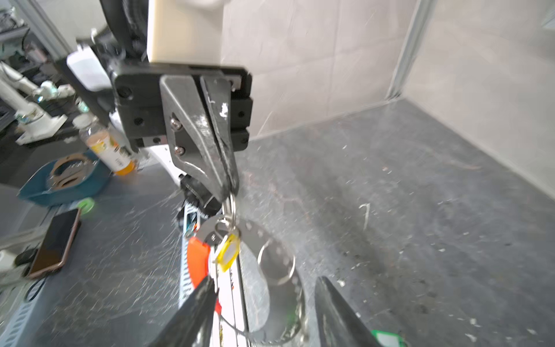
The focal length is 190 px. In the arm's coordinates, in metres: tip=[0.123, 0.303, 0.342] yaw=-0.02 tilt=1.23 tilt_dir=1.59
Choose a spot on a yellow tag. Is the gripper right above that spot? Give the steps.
Yellow tag: pixel (228, 249)
Spot straight below the gripper: (267, 297)
Gap right in the picture ≈ -0.021 m
Gap up in the picture ≈ 0.022 m
Picture right, in the arm's axes = (cos(yaw), sin(yaw)) = (cos(-0.02), sin(-0.02)) = (1.000, -0.020)
Picture up, in the arm's axes = (-sin(yaw), cos(yaw)) = (0.020, 1.000)
Move = gap right × picture right + gap up × picture up = -0.021 × (1.000, -0.020) + 0.022 × (0.020, 1.000) = (-0.021, 0.022) m
Goal = tip + move = (0.123, 0.303) + (-0.021, 0.022) = (0.102, 0.325) m
Length of the move = √((-0.021)² + 0.022²) = 0.030 m
Lined up (within 0.02 m)? 0.030 ≥ 0.02, so no
